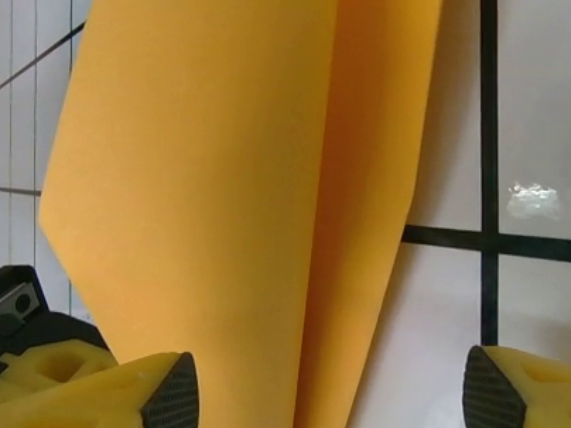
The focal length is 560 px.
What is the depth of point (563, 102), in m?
0.096
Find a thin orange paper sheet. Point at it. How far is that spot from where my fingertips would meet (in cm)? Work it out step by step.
Where the fingertips would meet: pixel (331, 380), depth ≈ 9.3 cm
Thin orange paper sheet: pixel (180, 211), depth ≈ 10.7 cm
Ahead = object depth − fingertip depth = 10.7 − 9.3 = 1.4 cm
Right of the fingertips ≈ -2.9 cm
Down from the fingertips ≈ -2.7 cm
Straight-line distance = √(ahead² + right² + down²) = √(1.4² + (-2.9)² + (-2.7)²) = 4.2 cm
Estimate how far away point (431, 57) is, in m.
0.113
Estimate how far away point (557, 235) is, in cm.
9.7
